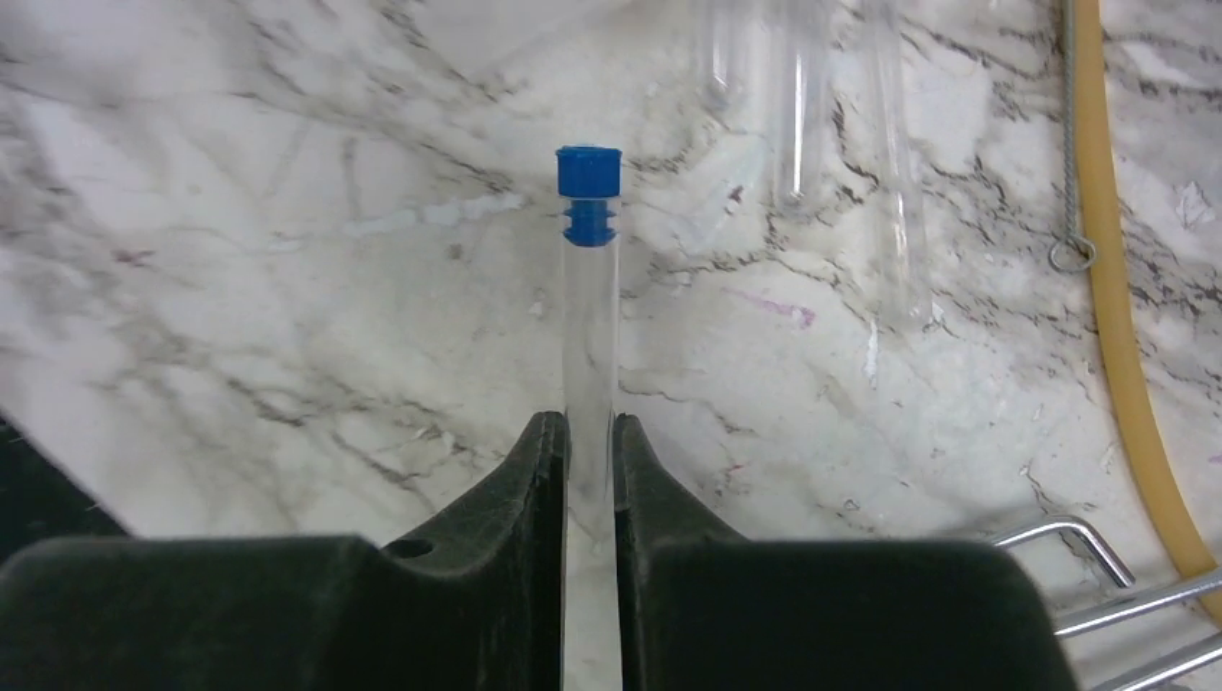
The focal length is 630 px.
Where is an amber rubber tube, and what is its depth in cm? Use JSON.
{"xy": [1178, 531], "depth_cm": 15.8}
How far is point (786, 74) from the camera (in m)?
0.173
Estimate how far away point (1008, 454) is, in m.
0.166
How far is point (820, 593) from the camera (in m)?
0.031
